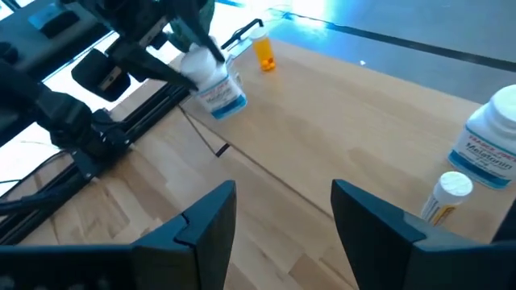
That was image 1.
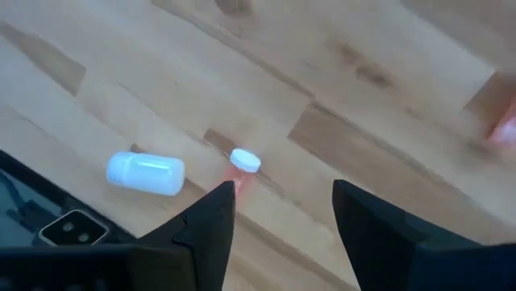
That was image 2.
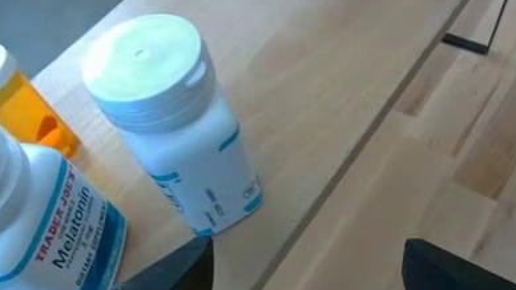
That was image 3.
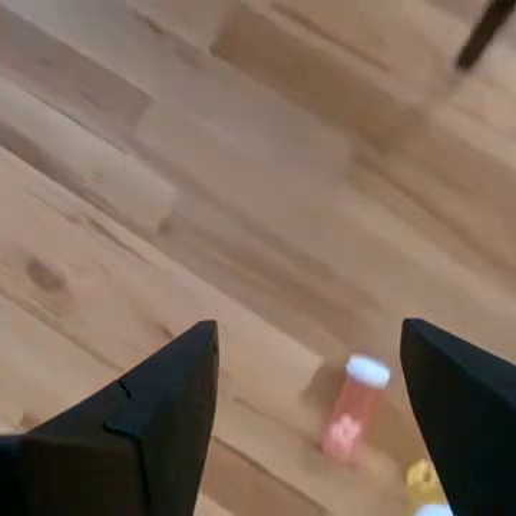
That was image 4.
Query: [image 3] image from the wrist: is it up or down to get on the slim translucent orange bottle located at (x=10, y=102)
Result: Up from the camera's view.
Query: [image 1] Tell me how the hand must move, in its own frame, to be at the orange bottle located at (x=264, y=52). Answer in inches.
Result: Estimate: 0.4 inches to the left, 1.9 inches up and 12.5 inches forward.
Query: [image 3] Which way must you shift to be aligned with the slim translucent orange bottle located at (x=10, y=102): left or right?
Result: left
